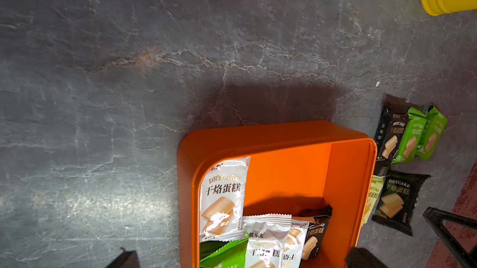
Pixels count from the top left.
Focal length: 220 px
Question: A scanner reads this picture one horizontal line at a time, beginning with the top line. Which of the black packet at <402, 184> or the green packet at <437, 120> does it reach first?
Answer: the green packet

Question: To close the horizontal gap between the green packet at <437, 120> and the gripper by moving only the green packet at <437, 120>, should it be shifted right or left?
Answer: left

Question: Would taping a card over the left half of the image leave the black packet at <402, 184> mostly uncovered?
Answer: yes

Question: If the goal is to get the black packet at <402, 184> nearer the photo's vertical midline, should I tap its right or left side?
Answer: right

Question: Suppose the green packet at <437, 120> gets bumped rightward in the photo. Does that move it toward the centre?
Answer: no

